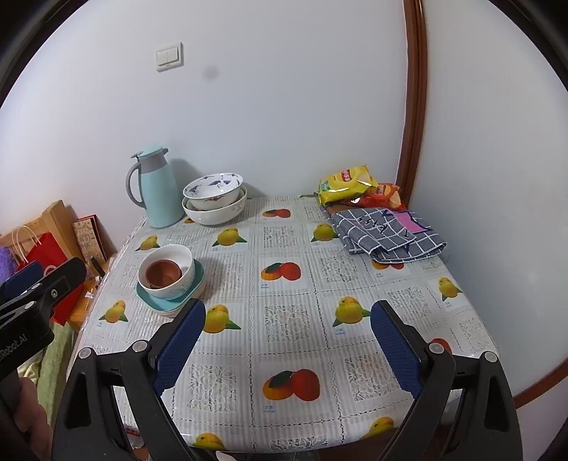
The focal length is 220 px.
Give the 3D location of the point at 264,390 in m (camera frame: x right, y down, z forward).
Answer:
(-0.035, 0.215, 0.262)

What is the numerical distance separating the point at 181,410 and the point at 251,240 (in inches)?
16.10

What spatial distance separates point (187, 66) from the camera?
435mm

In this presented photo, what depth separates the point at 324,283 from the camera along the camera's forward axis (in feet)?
1.40

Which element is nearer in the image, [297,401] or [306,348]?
[297,401]

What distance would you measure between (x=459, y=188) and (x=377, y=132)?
339 millimetres

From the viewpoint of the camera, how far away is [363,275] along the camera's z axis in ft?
1.45

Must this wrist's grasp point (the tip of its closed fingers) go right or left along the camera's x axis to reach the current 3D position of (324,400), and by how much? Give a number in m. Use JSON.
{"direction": "right", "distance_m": 0.050}

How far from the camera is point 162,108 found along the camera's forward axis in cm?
49.8

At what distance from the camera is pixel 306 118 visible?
23.62 inches

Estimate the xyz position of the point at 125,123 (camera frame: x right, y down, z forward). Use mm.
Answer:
(-536, -388, 489)

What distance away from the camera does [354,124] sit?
0.62 m

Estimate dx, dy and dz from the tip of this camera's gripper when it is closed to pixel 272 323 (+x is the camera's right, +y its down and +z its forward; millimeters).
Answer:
(-28, 103, 228)

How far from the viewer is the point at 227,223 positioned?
1.972 feet

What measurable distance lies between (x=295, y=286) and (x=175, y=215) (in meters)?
0.44

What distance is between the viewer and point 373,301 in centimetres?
38.8

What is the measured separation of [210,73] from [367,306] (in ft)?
2.37

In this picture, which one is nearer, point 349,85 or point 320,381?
point 320,381

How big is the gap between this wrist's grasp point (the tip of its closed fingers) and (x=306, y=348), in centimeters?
23.3

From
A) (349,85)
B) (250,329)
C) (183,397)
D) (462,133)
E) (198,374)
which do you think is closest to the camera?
(183,397)

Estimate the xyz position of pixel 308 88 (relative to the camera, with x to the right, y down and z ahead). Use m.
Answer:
(0.061, -0.462, 0.540)

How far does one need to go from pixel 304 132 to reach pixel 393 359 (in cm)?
67.5

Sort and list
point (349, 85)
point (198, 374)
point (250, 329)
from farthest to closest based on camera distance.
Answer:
1. point (349, 85)
2. point (250, 329)
3. point (198, 374)

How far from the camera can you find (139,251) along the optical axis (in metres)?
0.50

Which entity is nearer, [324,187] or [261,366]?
[261,366]

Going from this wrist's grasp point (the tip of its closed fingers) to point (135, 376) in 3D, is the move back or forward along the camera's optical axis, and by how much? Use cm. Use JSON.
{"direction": "back", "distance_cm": 7.8}

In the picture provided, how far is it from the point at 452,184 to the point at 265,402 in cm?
71.2
